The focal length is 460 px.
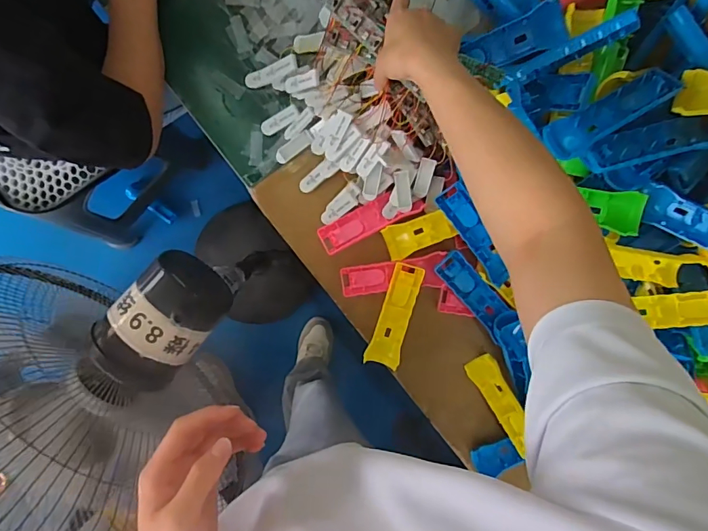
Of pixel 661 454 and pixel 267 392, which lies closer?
pixel 661 454

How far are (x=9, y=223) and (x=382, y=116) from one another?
1.338 meters

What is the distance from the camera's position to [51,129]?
0.487 m

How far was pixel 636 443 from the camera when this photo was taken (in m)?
0.209

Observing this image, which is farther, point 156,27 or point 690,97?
point 156,27

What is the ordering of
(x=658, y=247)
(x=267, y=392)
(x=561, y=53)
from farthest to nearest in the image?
(x=267, y=392) → (x=658, y=247) → (x=561, y=53)

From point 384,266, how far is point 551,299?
1.197 ft

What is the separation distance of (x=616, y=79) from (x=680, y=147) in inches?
4.29

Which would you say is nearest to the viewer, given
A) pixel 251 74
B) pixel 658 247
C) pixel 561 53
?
pixel 561 53

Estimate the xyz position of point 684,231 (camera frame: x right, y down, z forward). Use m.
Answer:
(0.391, -0.040, 0.542)

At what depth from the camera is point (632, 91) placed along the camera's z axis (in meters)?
0.540

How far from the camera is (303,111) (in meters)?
0.642

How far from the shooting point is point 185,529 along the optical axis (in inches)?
12.48

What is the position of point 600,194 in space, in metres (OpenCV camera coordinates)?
(0.302, -0.087, 0.561)

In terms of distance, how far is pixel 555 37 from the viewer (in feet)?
1.830

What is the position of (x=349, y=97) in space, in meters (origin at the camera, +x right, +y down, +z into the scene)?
(-0.006, -0.230, 0.625)

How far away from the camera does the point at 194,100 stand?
26.07 inches

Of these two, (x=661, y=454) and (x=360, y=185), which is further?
(x=360, y=185)

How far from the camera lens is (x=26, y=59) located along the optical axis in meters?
0.422

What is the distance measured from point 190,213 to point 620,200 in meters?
1.197

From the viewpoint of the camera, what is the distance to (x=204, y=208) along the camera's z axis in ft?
4.650

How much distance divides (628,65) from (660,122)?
11.0 centimetres

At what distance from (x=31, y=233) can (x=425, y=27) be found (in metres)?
1.399
